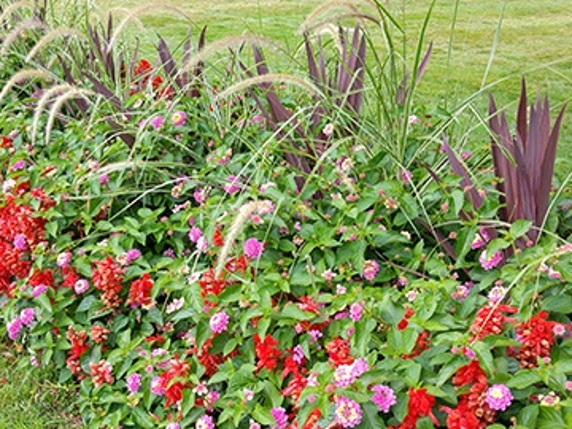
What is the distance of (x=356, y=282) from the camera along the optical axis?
237 centimetres

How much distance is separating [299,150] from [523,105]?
73 cm

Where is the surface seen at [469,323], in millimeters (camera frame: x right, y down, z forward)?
(448, 267, 2013)

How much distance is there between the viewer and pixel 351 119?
2830 mm

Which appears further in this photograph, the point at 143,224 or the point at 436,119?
the point at 436,119

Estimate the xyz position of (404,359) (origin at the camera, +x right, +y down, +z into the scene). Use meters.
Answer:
(0.27, 0.33, 1.87)

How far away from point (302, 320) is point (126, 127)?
142cm

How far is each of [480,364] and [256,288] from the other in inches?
26.7

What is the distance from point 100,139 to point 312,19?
40.3 inches

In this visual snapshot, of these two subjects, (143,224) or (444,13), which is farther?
(444,13)

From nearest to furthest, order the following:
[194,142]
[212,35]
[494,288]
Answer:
[494,288], [194,142], [212,35]

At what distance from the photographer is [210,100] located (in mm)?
3249

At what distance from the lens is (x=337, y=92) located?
2.90 metres

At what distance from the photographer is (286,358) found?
2.12 m

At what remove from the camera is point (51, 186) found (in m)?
2.99

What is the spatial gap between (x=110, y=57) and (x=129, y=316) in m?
1.86

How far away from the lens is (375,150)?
2.72 m

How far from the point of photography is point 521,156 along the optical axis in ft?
7.84

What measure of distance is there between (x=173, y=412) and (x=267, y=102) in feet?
4.32

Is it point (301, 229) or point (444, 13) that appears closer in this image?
point (301, 229)

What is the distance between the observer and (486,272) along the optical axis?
2262 mm

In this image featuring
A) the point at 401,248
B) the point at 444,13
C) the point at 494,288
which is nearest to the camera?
the point at 494,288

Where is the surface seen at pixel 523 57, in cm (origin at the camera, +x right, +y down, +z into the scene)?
(235, -155, 827)
